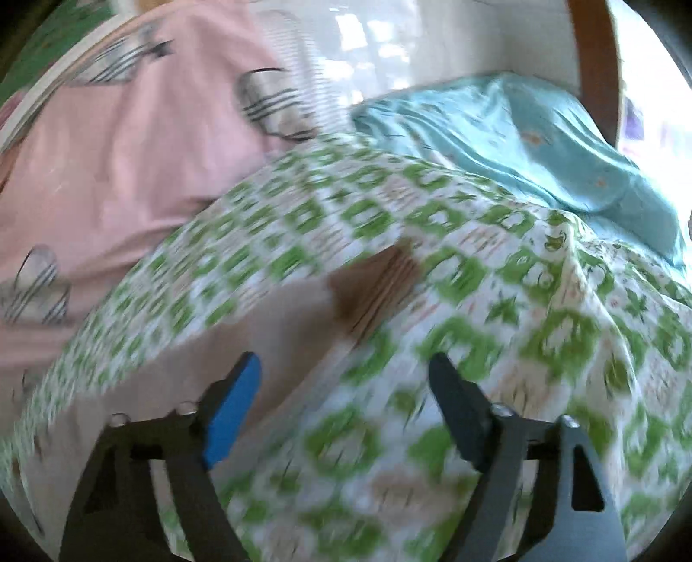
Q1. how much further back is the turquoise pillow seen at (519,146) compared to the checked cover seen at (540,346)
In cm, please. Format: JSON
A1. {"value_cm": 55.6}

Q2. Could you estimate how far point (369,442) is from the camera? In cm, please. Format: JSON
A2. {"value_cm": 12.4}

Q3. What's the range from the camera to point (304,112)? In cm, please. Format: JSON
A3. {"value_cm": 37.0}

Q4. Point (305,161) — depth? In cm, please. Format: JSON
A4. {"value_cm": 33.7}

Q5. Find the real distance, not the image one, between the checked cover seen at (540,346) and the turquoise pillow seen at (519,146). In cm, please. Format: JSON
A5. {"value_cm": 89.9}

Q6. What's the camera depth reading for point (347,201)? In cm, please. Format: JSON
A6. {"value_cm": 25.9}

